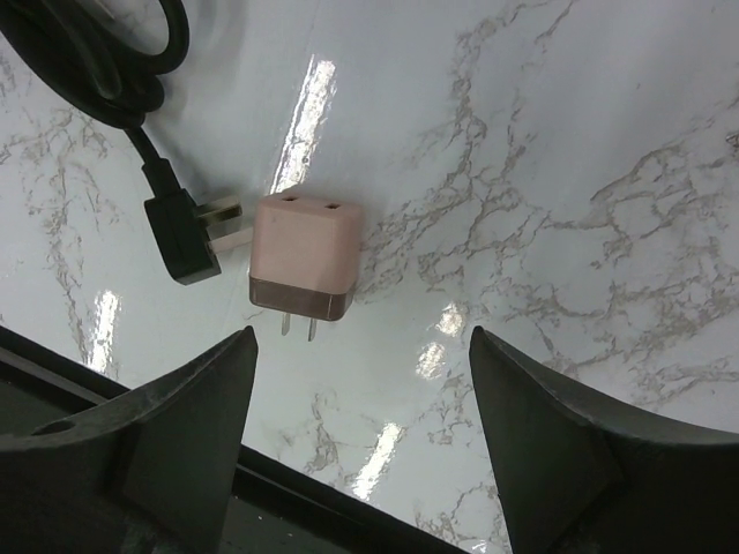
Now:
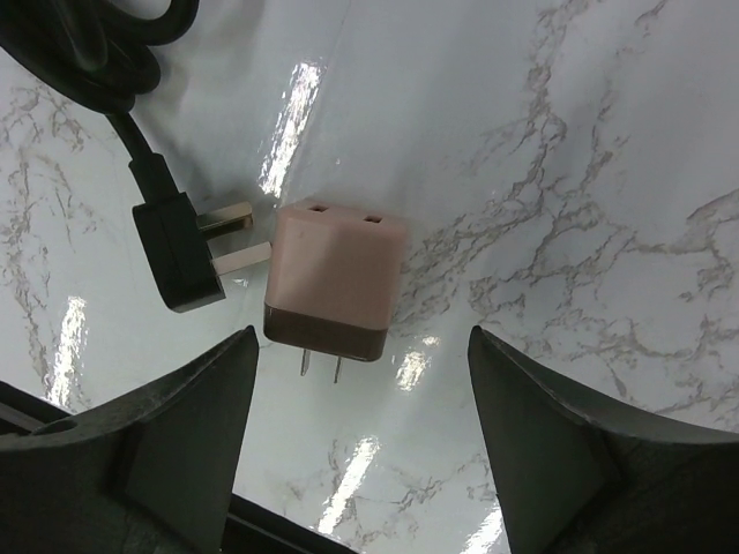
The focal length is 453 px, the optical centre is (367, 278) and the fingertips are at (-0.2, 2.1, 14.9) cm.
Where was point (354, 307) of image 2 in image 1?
[318, 276]
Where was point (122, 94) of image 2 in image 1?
[135, 113]
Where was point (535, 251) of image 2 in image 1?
[469, 229]
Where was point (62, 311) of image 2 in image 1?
[94, 288]
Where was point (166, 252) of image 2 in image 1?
[171, 236]
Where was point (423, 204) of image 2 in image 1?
[375, 193]
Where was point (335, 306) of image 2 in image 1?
[303, 276]
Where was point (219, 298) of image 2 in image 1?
[216, 273]
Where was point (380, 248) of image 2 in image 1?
[338, 230]
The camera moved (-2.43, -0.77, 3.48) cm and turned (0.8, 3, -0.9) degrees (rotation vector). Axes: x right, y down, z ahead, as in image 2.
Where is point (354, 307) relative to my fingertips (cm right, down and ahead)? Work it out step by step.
Match in image 1: (318, 276)
Lens distortion: small
With the camera's turn undone = (318, 276) rotated by (-0.8, -3, 0.9) degrees = (294, 281)
Parallax in x = 294 - 354 = -60 px
Pixels from centre = 294 - 367 = -73 px
Depth = (focal length · move right - pixels from centre · move ahead) / parallax = (453 · (-2.43) - (-73) · 3.48) / (-60) = (-1100.79 - (-254.04)) / (-60) = -846.75 / (-60) = 14.1 cm
Right of the camera = (x - centre x) · depth / focal length = (354 - 367) · 14.1 / 453 = -0.4 cm
Down from the camera = (y - centre y) · depth / focal length = (307 - 278) · 14.1 / 453 = 0.9 cm
From the fingertips = (right, down, depth) - fingertips = (-0.4, 0.9, 14.1) - (-0.2, 2.1, 14.9) = (-0.2, -1.2, -0.8) cm
Between the fingers? maybe
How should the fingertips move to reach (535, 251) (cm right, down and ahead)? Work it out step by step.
Match in image 1: (469, 229)
Lens distortion: small
With the camera's turn undone = (469, 229) rotated by (-0.8, -3, 0.9) degrees = (445, 237)
Parallax in x = 445 - 535 = -90 px
Pixels from centre = 445 - 367 = 78 px
Depth = (focal length · move right - pixels from centre · move ahead) / parallax = (453 · (-2.43) - 78 · 3.48) / (-90) = (-1100.79 - 271.44) / (-90) = -1372.23 / (-90) = 15.2 cm
Right of the camera = (x - centre x) · depth / focal length = (535 - 367) · 15.2 / 453 = 5.6 cm
Down from the camera = (y - centre y) · depth / focal length = (251 - 278) · 15.2 / 453 = -0.9 cm
From the fingertips = (right, down, depth) - fingertips = (5.6, -0.9, 15.2) - (-0.2, 2.1, 14.9) = (5.8, -3.0, 0.3) cm
Between the fingers? no
